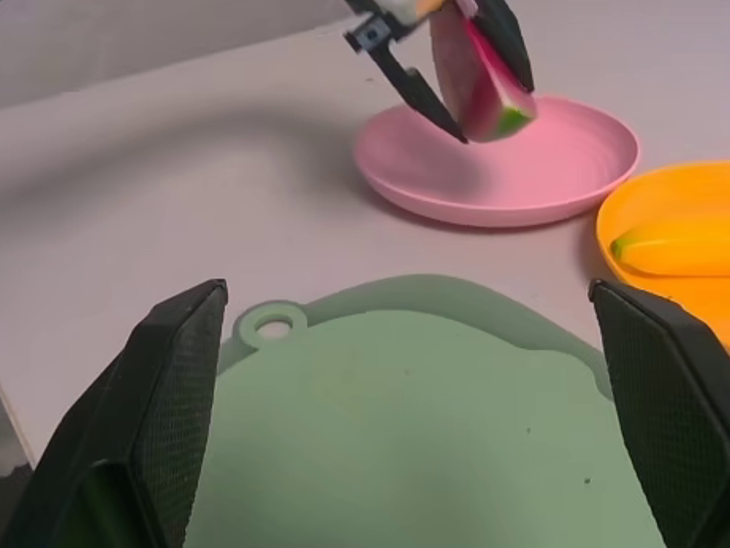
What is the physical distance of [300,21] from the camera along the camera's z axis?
1.224 meters

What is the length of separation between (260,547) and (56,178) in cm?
41.6

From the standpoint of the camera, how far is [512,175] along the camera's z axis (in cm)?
45.3

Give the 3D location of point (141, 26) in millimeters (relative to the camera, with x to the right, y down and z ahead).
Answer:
(-386, -429, 1060)

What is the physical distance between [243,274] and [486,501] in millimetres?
210

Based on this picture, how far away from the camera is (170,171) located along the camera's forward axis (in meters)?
0.520

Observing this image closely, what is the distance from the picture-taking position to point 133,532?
0.084 meters

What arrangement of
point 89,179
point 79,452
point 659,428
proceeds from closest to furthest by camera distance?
1. point 79,452
2. point 659,428
3. point 89,179

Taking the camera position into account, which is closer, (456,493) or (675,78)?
(456,493)

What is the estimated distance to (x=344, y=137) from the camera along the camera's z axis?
0.546 metres

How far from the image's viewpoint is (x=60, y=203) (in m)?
0.490

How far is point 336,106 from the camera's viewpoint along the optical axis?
1.994 feet

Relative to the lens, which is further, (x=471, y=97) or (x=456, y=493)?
(x=471, y=97)

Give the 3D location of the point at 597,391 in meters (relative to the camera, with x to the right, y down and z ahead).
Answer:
(0.105, 0.053, 0.284)

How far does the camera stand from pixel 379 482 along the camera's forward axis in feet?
0.837

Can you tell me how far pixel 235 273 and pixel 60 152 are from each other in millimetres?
298

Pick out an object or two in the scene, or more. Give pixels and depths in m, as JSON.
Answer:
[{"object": "pink plate", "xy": [523, 173], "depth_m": 0.454}]

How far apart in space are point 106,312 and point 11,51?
0.815 metres
